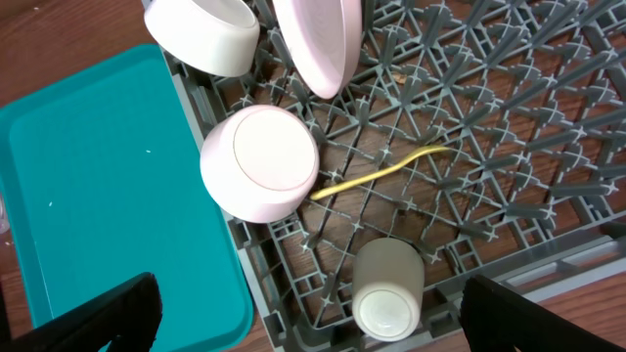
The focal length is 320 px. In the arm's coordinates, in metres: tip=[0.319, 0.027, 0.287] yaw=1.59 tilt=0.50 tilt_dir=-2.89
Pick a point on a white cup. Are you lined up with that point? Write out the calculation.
White cup: pixel (205, 29)
Going straight down, the gripper lands at: (341, 218)
Offset right in the picture: about -0.124 m
Offset up in the picture: about 0.183 m
Picture right, in the arm's axes = (cos(yaw), sin(yaw)) = (cos(1.59), sin(1.59)) = (-0.019, 1.000)
Picture up, in the arm's axes = (-sin(yaw), cos(yaw)) = (-1.000, -0.019)
Move = offset right * picture right + offset up * picture up = -0.124 * (-0.019, 1.000) + 0.183 * (-1.000, -0.019) = (-0.181, -0.127) m
New position = tip + move = (0.319, 0.027) + (-0.181, -0.127) = (0.138, -0.100) m
Length of the move = sqrt((-0.181)^2 + (-0.127)^2) = 0.221 m
Lined up (within 0.02 m)? 0.221 >= 0.02, so no
